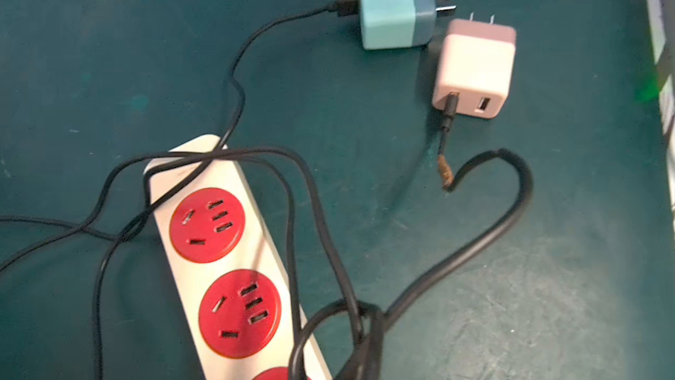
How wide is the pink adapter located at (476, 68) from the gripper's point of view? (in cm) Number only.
4.0
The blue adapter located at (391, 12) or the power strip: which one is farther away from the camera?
blue adapter
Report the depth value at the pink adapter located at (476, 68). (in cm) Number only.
19.8
